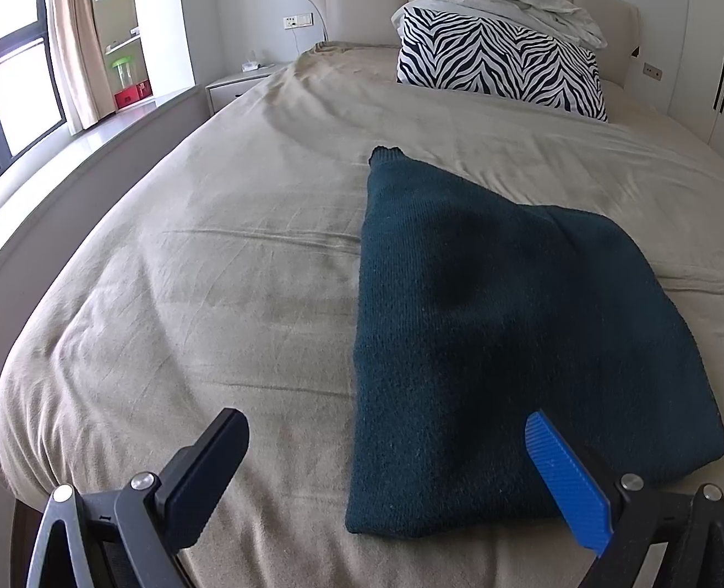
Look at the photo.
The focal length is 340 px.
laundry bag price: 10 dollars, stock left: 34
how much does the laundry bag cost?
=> the laundry bag costs 10 dollars.
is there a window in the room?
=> yes, on the left
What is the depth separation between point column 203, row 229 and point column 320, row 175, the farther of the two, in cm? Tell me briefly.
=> 5.7 centimetres farther.
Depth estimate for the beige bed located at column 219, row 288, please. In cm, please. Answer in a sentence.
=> I'd say 24.7 centimetres.
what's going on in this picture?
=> a folded dark teal knit item lies on a beige bed in a bedroom, with two gripper jaws reaching in from the bottom.
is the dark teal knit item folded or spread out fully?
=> folded
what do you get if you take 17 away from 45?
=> 45 minus 17 is 28.
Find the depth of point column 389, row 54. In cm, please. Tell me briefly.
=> 117.5 centimetres from the camera.
